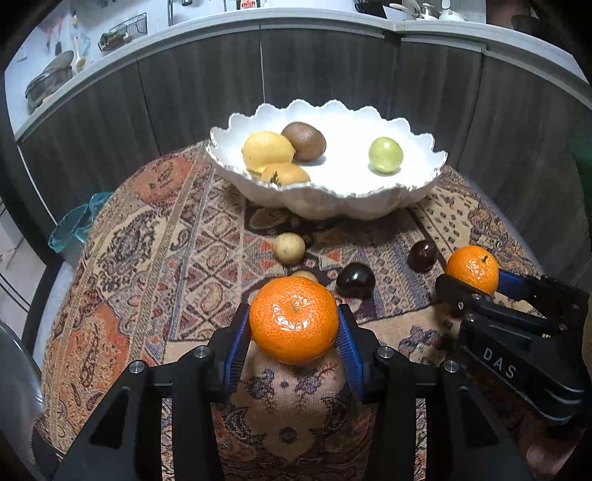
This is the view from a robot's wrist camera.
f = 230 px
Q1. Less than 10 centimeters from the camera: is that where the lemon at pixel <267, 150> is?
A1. no

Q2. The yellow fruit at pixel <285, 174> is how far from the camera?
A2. around 19.9 centimeters

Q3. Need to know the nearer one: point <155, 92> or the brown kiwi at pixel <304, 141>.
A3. the brown kiwi at pixel <304, 141>

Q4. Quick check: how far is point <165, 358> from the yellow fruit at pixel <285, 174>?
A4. around 18.2 centimeters

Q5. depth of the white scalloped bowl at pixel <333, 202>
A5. around 16.4 centimeters

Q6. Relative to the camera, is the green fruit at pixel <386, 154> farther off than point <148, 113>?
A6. no

